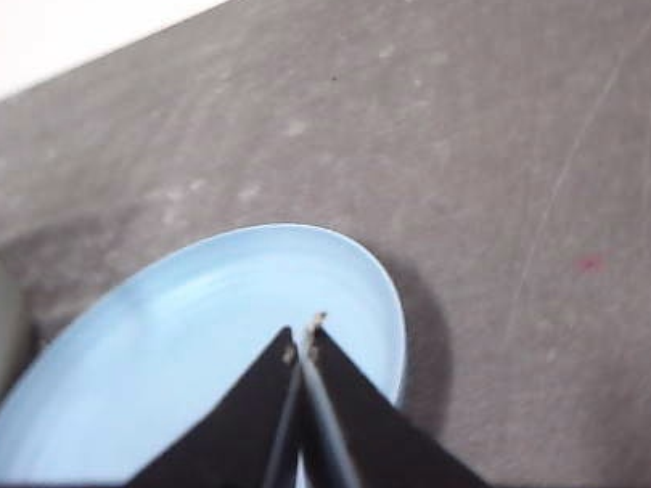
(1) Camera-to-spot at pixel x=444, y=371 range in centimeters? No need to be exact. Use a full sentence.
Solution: In this image, the depth of the spot at pixel x=444, y=371 is roughly 28 cm.
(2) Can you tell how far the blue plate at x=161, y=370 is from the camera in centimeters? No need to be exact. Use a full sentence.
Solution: Judging by eye, the blue plate at x=161, y=370 is 34 cm from the camera.
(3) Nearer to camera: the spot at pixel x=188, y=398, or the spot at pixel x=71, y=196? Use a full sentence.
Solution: From the camera's viewpoint, the closer of the spot at pixel x=188, y=398 and the spot at pixel x=71, y=196 is the spot at pixel x=188, y=398.
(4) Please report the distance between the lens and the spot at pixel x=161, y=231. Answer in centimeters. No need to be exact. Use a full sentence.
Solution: The spot at pixel x=161, y=231 sits 45 cm from the camera.
